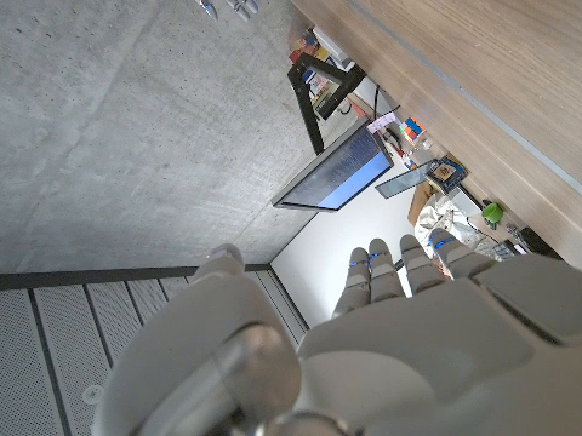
Which one is deeper in the image, the point at (534, 145) or the point at (223, 205)? Use a full sentence. Between the point at (534, 145) and the point at (223, 205), the one that lies farther from the camera is the point at (223, 205).
Which one is deeper in the image, the point at (547, 120) or the point at (580, 79)? Use a full sentence. Between the point at (547, 120) and the point at (580, 79), the one that lies farther from the camera is the point at (547, 120).
Which one is deeper in the image, the point at (135, 173) or the point at (124, 254)? Use a full sentence. Between the point at (135, 173) and the point at (124, 254), the one that lies farther from the camera is the point at (124, 254).
Give me the depth of the point at (155, 182). Use a full sentence. The point at (155, 182) lies at roughly 142 cm from the camera.
Can you estimate how far the point at (155, 182) is from the point at (124, 254)? Use a full sentence. Measured in 3D, the distance from the point at (124, 254) to the point at (155, 182) is 51 cm.
how far away is the point at (223, 205) from the point at (547, 120)
Reply in plain English. Straight-line distance, the point at (547, 120) to the point at (223, 205): 171 cm.
